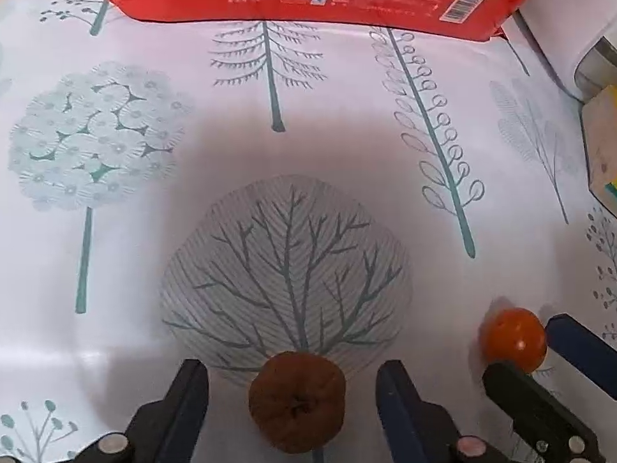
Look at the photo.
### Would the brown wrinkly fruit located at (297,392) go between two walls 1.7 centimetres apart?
No.

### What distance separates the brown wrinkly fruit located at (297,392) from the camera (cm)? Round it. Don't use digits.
Eleven centimetres.

